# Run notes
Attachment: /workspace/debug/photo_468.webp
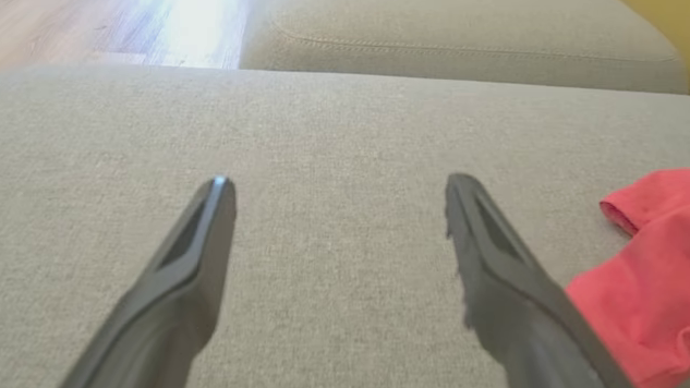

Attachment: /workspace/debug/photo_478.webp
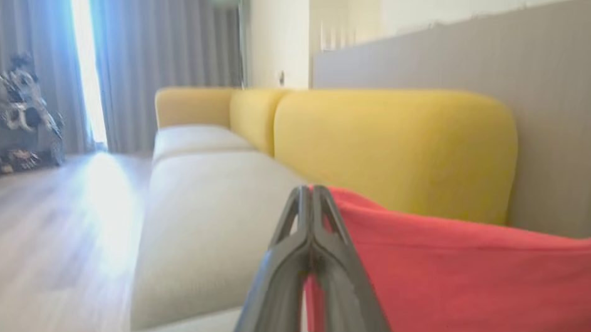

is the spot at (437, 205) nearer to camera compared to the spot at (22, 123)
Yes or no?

Yes.

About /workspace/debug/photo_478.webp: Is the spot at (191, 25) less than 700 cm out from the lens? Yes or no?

Yes.

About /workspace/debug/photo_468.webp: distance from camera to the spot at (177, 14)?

148.1 cm.

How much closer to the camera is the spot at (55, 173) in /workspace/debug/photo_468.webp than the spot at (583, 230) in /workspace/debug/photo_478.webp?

35.0 cm.

